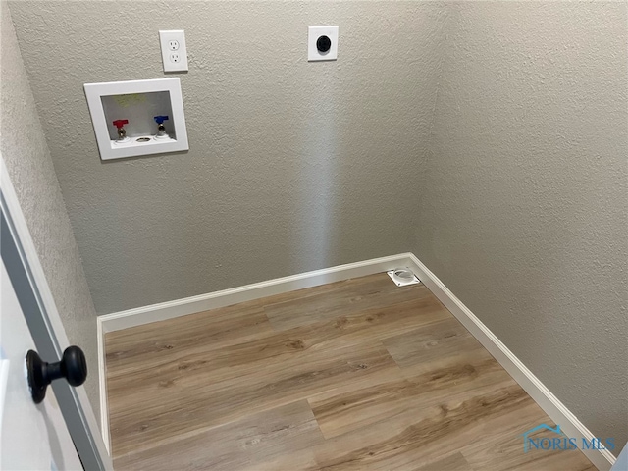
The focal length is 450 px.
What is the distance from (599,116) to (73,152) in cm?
153

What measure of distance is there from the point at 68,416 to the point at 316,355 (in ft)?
3.39

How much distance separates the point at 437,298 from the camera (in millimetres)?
2062

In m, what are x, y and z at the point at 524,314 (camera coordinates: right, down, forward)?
(0.74, 0.28, 1.58)

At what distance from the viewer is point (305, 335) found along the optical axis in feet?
6.01

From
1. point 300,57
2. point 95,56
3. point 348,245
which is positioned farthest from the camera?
point 348,245

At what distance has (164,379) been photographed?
5.33 feet

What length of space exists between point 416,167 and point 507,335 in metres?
0.77

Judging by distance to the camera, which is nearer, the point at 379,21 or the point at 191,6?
the point at 191,6

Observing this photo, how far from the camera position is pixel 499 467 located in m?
1.39

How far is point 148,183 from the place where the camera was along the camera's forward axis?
5.09 ft

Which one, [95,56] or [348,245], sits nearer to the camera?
[95,56]

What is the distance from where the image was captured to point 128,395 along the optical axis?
156cm

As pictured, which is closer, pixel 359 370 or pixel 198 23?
pixel 198 23

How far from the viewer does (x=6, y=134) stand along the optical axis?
879 millimetres

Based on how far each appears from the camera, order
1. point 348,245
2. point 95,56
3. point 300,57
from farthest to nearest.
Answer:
point 348,245 > point 300,57 > point 95,56

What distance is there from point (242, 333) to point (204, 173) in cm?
67

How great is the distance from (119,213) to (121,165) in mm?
180

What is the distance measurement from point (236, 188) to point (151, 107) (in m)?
0.41

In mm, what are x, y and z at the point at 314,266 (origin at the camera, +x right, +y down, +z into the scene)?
(2, 141, 2041)

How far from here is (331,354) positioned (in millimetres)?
1752

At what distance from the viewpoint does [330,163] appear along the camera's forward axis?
5.81ft

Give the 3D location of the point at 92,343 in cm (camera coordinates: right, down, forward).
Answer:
(-74, 36, 149)
